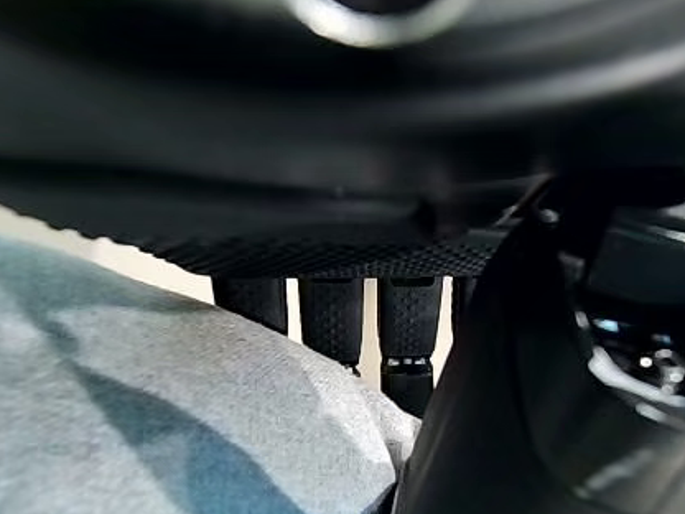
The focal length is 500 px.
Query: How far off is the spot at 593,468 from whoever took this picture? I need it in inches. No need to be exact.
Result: 2
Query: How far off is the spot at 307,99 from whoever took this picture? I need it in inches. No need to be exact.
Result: 2
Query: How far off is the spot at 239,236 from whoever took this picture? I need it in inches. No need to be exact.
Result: 3
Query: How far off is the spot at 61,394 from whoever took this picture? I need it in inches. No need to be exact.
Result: 3
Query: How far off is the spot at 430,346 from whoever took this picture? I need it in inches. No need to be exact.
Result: 5
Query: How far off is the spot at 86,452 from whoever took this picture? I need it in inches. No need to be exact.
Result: 3
